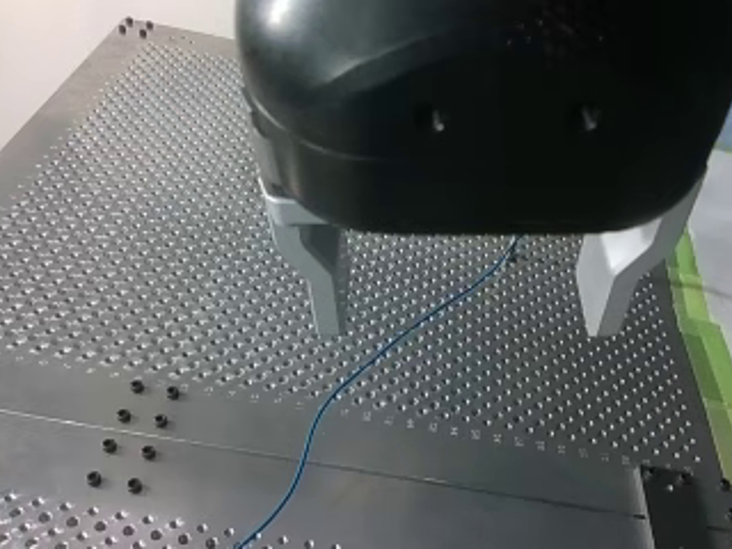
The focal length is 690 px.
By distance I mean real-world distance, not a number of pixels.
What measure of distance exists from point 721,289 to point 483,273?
30.5 cm

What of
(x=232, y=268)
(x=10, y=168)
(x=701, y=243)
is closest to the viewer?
(x=232, y=268)

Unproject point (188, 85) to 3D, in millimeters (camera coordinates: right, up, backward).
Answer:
(-242, 259, -986)

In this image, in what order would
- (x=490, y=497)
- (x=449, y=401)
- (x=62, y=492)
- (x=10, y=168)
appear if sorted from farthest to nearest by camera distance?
(x=10, y=168), (x=449, y=401), (x=490, y=497), (x=62, y=492)

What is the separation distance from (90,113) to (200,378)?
448 mm

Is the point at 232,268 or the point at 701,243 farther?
the point at 701,243

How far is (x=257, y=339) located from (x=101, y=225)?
0.225 m

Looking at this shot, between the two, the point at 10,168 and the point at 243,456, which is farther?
the point at 10,168

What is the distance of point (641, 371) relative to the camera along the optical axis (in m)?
0.701

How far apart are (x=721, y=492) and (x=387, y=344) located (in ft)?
1.095

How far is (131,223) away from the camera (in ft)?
2.497

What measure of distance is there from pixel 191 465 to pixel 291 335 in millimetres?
163

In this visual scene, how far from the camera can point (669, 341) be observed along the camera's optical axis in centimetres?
73.7

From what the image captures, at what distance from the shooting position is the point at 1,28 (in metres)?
1.623

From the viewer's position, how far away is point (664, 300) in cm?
78.9

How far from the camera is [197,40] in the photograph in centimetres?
108.8

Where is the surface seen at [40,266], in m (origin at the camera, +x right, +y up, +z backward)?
(-0.313, 0.007, -0.696)

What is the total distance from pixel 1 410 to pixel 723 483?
621 mm

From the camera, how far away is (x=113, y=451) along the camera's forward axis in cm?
55.8

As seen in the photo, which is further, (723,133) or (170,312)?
(723,133)

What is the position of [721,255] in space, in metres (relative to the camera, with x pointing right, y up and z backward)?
(0.464, 0.026, -0.883)

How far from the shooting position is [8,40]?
5.386 feet

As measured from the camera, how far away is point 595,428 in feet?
2.091
